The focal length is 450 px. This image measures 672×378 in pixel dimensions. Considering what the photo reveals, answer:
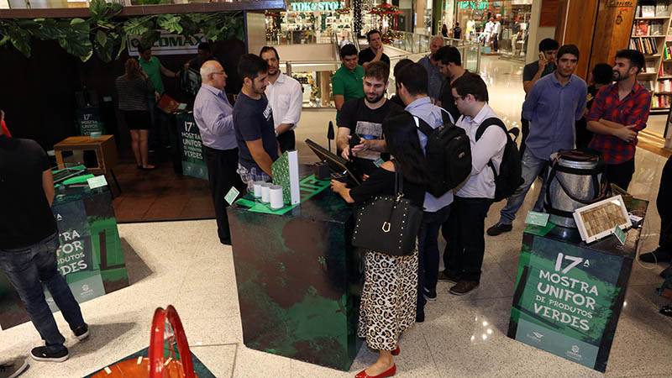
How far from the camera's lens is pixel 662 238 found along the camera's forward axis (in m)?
3.73

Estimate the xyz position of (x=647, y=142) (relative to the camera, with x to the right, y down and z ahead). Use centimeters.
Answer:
(505, -76, 736)

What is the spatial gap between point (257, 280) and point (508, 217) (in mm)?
2690

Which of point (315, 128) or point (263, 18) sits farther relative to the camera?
point (315, 128)

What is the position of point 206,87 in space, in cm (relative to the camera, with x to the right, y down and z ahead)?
(-110, -86, 384)

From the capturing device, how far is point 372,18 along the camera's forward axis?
14633 millimetres

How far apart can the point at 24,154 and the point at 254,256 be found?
4.34 feet

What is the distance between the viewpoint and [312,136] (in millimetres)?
7781

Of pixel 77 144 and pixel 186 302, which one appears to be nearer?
pixel 186 302

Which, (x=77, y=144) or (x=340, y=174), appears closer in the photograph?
(x=340, y=174)

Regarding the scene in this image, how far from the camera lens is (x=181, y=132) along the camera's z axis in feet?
19.0

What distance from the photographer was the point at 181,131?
19.0 ft

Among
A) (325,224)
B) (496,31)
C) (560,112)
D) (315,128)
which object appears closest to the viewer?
(325,224)

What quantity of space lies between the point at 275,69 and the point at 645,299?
11.9 feet

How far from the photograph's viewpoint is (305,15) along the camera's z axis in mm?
14562

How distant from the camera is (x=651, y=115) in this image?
8.85 metres

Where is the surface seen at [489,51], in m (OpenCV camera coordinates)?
(7.56, -6.77, 22.34)

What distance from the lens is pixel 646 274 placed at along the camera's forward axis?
3584mm

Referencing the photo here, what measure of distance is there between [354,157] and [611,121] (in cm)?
221

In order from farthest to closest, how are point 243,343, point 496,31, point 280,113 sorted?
point 496,31, point 280,113, point 243,343

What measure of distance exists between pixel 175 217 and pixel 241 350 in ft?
7.78

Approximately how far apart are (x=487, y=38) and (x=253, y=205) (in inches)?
900

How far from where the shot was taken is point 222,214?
4.17 metres
